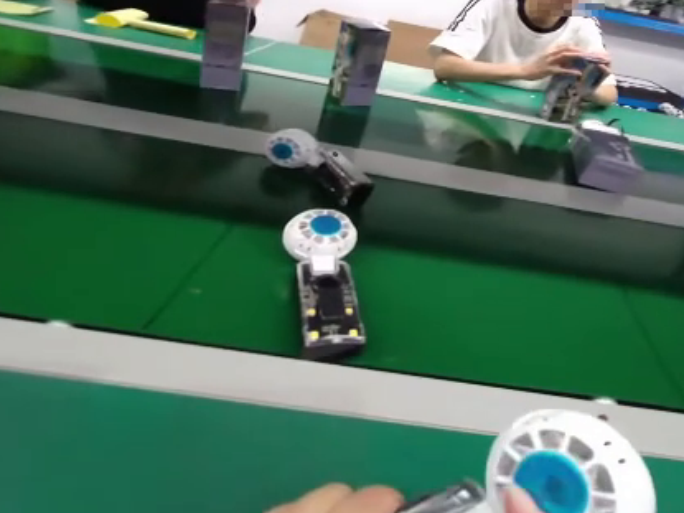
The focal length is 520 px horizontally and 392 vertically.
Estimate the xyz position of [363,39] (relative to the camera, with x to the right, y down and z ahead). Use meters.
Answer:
(0.027, -0.489, 0.815)

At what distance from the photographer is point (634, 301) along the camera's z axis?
53.4 centimetres

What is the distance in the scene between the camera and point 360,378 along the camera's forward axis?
409mm

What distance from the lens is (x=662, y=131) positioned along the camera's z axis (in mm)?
1060

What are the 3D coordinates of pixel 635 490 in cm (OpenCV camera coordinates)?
(11.2, 11.3, 22.1)

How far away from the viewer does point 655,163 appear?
3.201ft

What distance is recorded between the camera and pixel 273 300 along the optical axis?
18.50 inches

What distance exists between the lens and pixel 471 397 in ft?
1.319

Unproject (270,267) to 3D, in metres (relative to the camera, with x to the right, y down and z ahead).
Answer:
(-0.060, 0.008, 0.500)

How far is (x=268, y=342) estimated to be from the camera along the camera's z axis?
0.434 metres

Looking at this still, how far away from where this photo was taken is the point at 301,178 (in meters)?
0.669

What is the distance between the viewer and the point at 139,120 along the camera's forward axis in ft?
2.410
